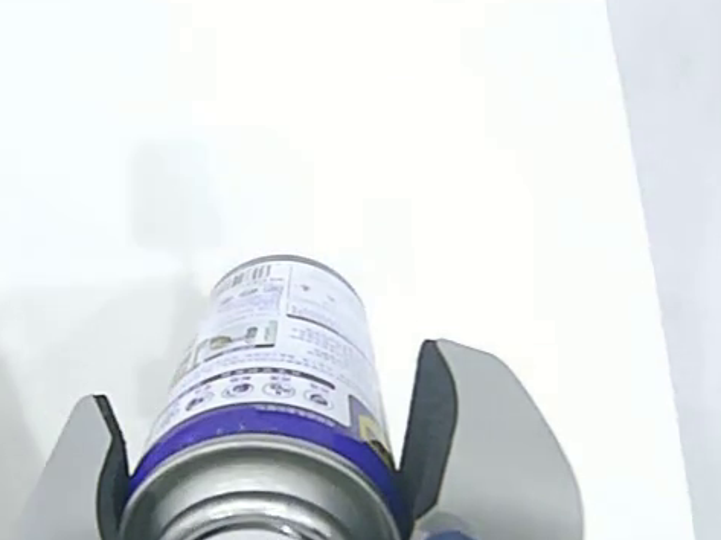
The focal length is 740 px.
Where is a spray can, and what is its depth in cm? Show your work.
Location: (262, 511)
Edge pixels: (124, 519), (394, 467)
Span in the image = √((394 - 124)² + (519 - 467)²) = 275 px
True span ≈ 3.9 cm
Distance from the camera = focal length · true span / span in the image = 740 · 3.9 / 275 = 10.5 cm
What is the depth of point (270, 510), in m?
0.098
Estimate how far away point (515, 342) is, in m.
0.272
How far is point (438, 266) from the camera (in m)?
0.274
